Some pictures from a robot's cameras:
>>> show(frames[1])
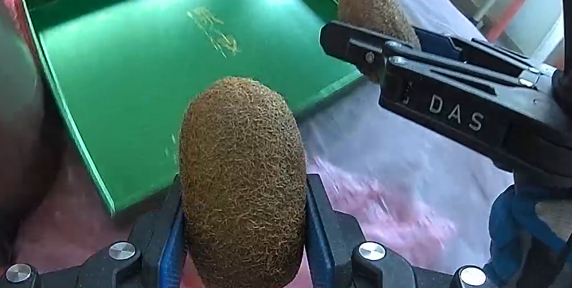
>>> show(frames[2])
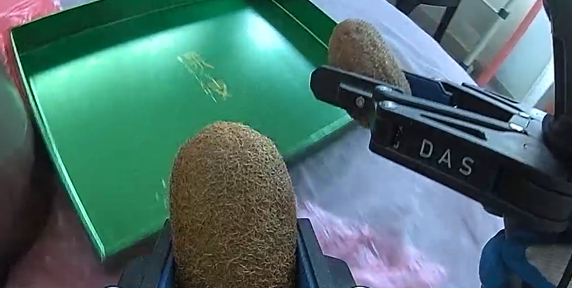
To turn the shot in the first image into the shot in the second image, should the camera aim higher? yes
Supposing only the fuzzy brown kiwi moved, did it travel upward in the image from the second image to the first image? yes
